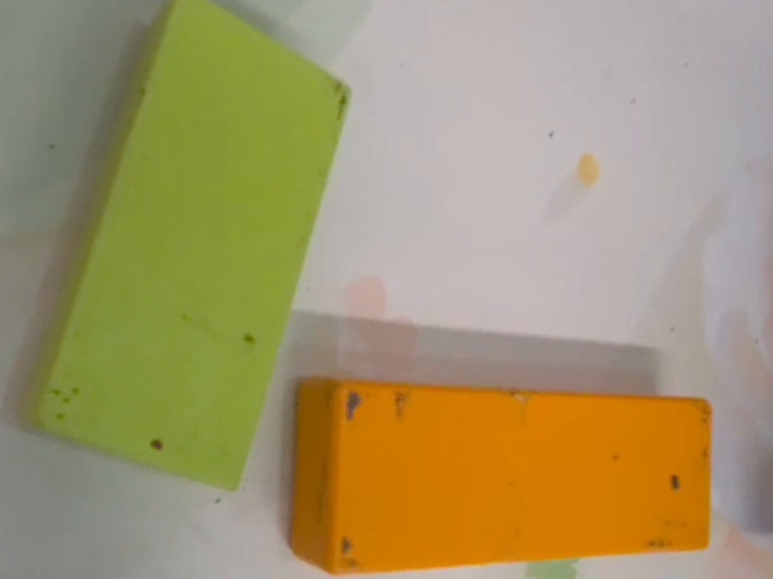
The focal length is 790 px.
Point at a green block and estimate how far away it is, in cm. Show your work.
Pixel: (188, 242)
Endpoints: (127, 459), (263, 32)
Size in the image = √((263 - 127)² + (459 - 32)²) = 448 px
Actual size ≈ 6.1 cm
Distance = focal length × actual size / size in the image = 790 × 6.1 / 448 = 10.8 cm
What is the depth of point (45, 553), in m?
0.114
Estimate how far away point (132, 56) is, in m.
0.120
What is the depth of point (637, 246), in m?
0.168
